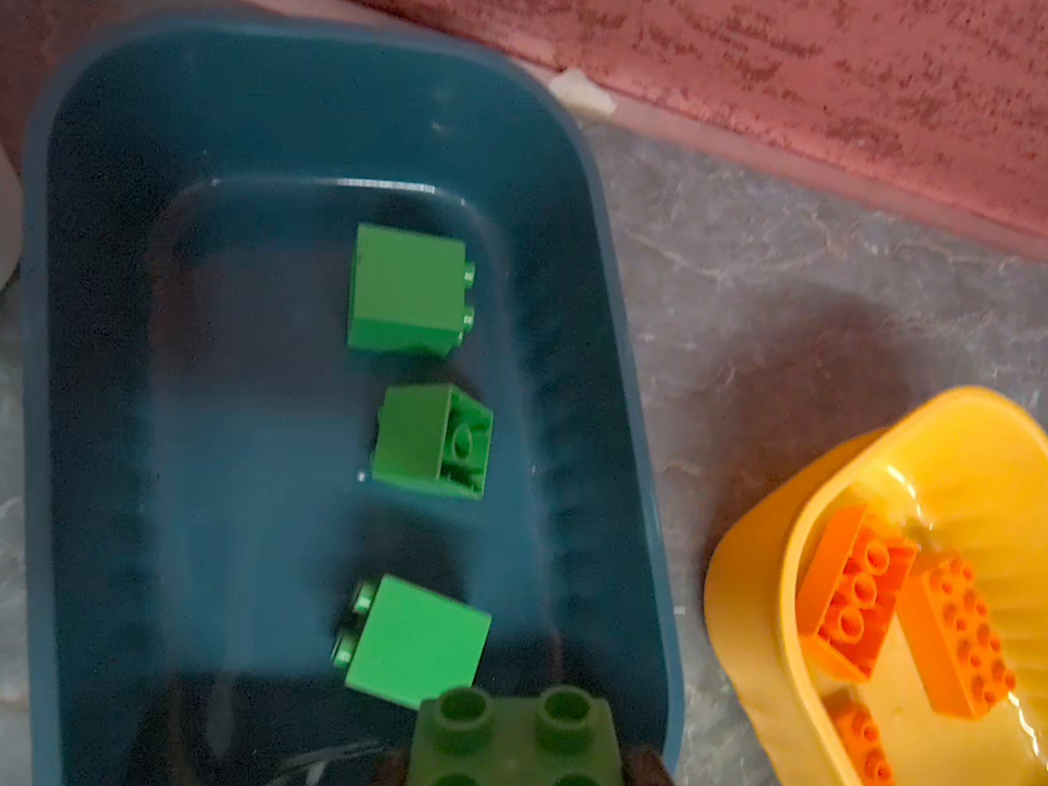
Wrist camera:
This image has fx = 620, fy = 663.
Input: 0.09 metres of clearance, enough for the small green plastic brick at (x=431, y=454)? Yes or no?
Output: Yes
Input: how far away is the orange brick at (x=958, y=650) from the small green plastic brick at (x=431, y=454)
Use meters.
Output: Best guess: 0.253 metres.
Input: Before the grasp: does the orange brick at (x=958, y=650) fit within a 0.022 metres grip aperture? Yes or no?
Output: No
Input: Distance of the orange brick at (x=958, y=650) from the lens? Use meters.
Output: That's 0.279 metres.
